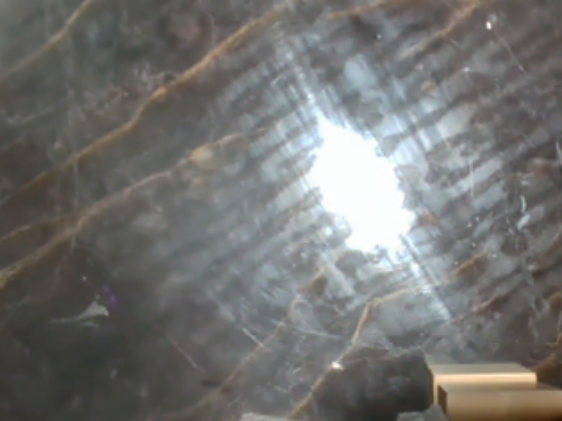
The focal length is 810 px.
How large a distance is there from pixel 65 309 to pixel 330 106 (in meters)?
0.11

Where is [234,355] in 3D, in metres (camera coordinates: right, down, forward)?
(-0.015, 0.048, 0.266)

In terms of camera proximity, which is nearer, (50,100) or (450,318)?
(450,318)

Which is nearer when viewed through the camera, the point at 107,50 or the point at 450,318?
the point at 450,318

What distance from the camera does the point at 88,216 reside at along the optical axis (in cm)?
27.6

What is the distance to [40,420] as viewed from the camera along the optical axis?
0.27 meters

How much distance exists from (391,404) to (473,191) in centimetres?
7.5

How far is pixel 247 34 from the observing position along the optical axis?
0.28 meters

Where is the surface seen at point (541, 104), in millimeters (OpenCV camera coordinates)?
(86, -35, 263)

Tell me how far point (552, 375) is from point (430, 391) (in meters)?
0.04

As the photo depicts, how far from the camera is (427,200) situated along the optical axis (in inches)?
10.41

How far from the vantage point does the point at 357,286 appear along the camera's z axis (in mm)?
264

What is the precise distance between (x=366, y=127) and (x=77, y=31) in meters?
0.10

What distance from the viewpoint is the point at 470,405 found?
7.67 inches

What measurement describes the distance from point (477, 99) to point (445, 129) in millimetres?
15

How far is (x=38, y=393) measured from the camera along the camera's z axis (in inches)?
10.68

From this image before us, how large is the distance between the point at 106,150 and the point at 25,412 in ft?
0.29

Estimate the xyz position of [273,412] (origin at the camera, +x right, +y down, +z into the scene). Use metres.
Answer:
(-0.002, 0.066, 0.263)

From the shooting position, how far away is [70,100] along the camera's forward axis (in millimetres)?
281

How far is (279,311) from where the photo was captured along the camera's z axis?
0.27 meters
